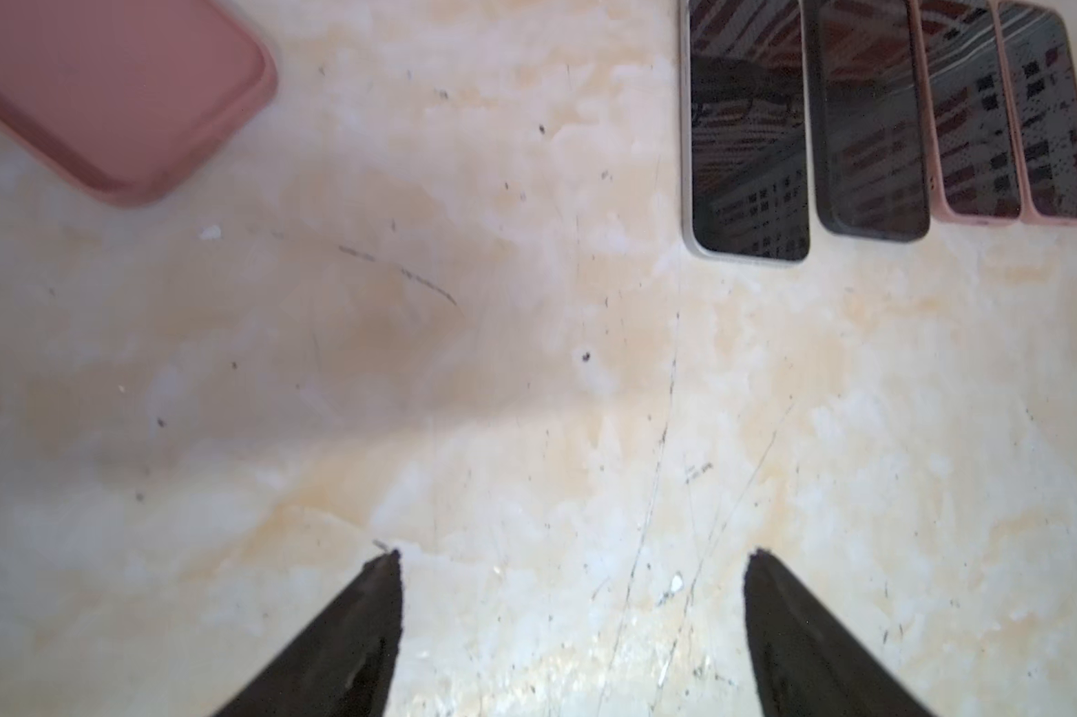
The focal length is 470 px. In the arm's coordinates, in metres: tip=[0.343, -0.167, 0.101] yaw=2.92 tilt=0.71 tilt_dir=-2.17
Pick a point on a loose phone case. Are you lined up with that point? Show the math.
Loose phone case: at (67, 46)
Spot straight below the gripper: (495, 503)
Error right in the image ≈ -0.148 m
Error up in the image ≈ 0.146 m
Image right, in the arm's axes = (cos(yaw), sin(yaw)) = (cos(2.92), sin(2.92)) = (-0.976, 0.220)
Image up, in the arm's axes = (-sin(yaw), cos(yaw)) = (-0.220, -0.976)
Move = error right × image right + error up × image up = -0.148 × (-0.976, 0.220) + 0.146 × (-0.220, -0.976) = (0.112, -0.175) m
New position = tip + move = (0.343, -0.167) + (0.112, -0.175) = (0.455, -0.342) m
Distance to move = √(0.112² + (-0.175)²) = 0.208 m
Lined up (within 0.02 m)? 0.208 ≥ 0.02, so no
